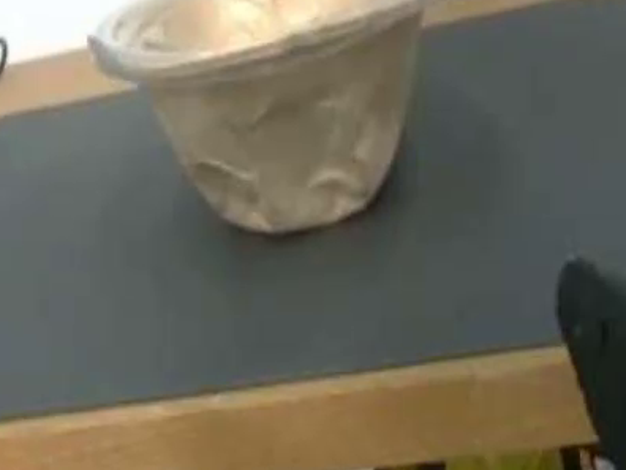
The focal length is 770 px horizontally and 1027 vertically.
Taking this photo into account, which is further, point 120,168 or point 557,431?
point 120,168

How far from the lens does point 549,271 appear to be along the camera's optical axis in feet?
0.89

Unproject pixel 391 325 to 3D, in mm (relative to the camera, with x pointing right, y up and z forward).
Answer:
(25, -23, 260)

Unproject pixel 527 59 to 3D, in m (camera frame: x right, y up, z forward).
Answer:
(0.120, 0.075, 0.468)

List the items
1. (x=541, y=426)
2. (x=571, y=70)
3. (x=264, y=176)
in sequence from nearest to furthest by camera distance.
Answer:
(x=541, y=426), (x=264, y=176), (x=571, y=70)

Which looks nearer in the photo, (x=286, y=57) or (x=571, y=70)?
(x=286, y=57)

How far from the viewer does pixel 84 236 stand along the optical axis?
14.41 inches

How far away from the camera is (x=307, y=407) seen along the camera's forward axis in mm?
241

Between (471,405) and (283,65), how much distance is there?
99mm

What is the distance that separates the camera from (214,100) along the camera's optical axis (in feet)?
0.86

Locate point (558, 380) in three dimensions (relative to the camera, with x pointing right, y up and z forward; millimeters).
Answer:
(71, -32, 235)

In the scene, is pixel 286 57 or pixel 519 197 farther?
pixel 519 197

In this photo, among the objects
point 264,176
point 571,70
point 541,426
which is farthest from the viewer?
point 571,70

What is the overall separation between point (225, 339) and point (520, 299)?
0.323ft

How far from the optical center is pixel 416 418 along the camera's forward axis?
0.24m

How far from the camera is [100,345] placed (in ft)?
0.92

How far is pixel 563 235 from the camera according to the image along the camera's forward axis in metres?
0.29

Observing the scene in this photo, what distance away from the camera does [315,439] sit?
0.803ft

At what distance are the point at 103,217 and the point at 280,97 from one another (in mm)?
156

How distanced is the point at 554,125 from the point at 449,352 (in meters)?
0.16

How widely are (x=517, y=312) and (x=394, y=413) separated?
48 mm

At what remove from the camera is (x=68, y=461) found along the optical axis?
24.9 cm

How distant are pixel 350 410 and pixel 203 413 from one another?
46 mm
